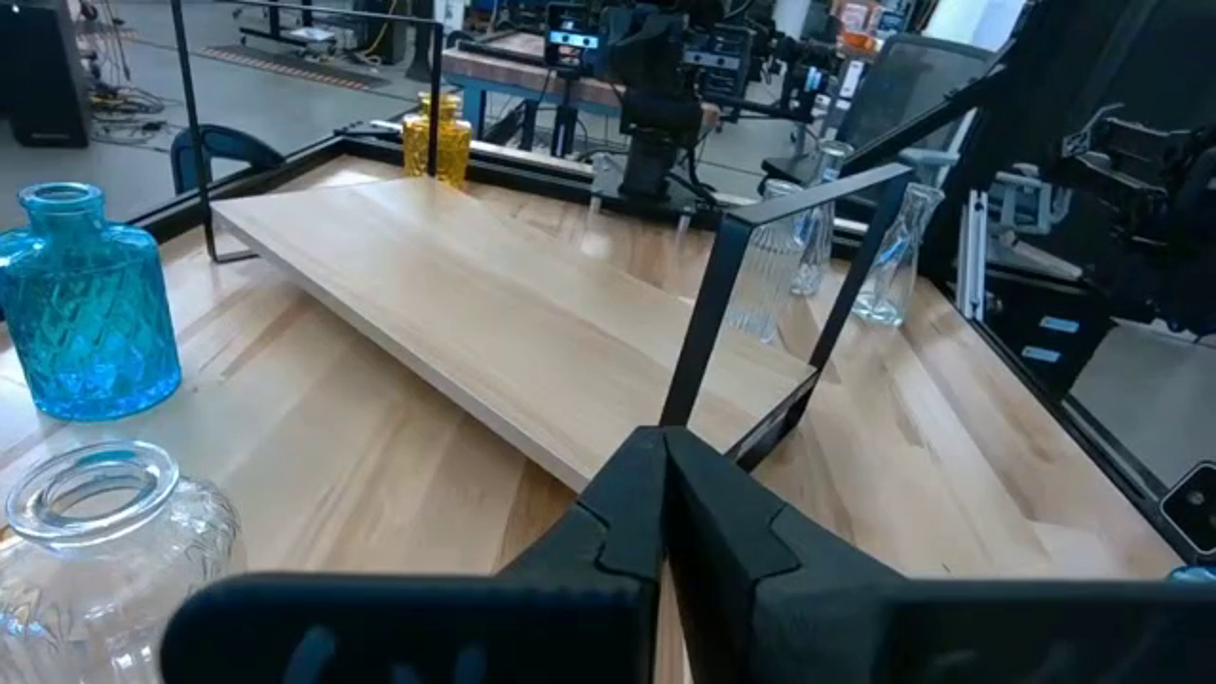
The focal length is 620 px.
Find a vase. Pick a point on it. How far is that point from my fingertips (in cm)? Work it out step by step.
Where the fingertips would meet: pixel (669, 455), depth ≈ 11.0 cm
Vase: pixel (82, 278), depth ≈ 27.8 cm
Forward = object depth - fingertip depth = 27.8 - 11.0 = 16.8 cm
Right of the fingertips ≈ -25.2 cm
Down from the fingertips ≈ -5.1 cm
Total distance = √(forward² + right² + down²) = √(16.8² + (-25.2)² + (-5.1)²) = 30.7 cm
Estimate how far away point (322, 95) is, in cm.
413.2
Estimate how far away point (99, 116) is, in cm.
311.6
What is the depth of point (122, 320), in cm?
29.7
